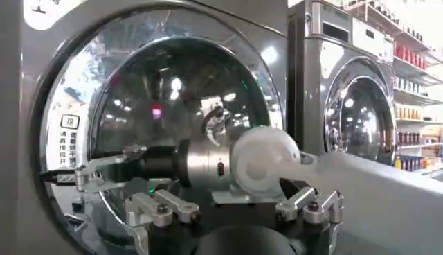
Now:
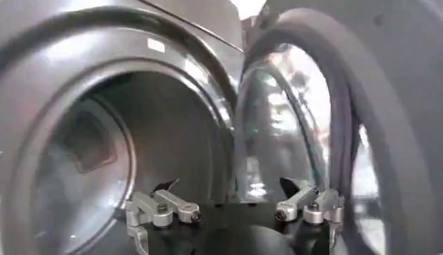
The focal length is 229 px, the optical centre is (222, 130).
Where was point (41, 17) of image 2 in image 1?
[106, 16]
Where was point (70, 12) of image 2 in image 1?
[124, 10]
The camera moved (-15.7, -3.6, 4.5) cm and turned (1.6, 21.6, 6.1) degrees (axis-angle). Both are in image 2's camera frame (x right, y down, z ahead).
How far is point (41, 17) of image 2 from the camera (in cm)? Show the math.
Match in image 1: (106, 16)
Lens distortion: small
With the camera's turn undone = (106, 16) rotated by (-1.6, -21.6, -6.1) degrees = (-51, 8)
Shift in x = -51 − 41 = -92 px
Pixels from centre = -51 − 222 = -273 px
Depth = (focal length × move right − pixels from centre × move ahead) / shift = (229 × (-15.7) − (-273) × 4.5) / (-92) = (-3595.3 − (-1228.5)) / (-92) = -2366.8 / (-92) = 25.7 cm
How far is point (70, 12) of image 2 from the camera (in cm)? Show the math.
Match in image 1: (124, 10)
Lens distortion: small
With the camera's turn undone = (124, 10) rotated by (-1.6, -21.6, -6.1) degrees = (-20, 3)
Shift in x = -20 − 70 = -90 px
Pixels from centre = -20 − 222 = -242 px
Depth = (focal length × move right − pixels from centre × move ahead) / shift = (229 × (-15.7) − (-242) × 4.5) / (-90) = (-3595.3 − (-1089)) / (-90) = -2506.3 / (-90) = 27.8 cm
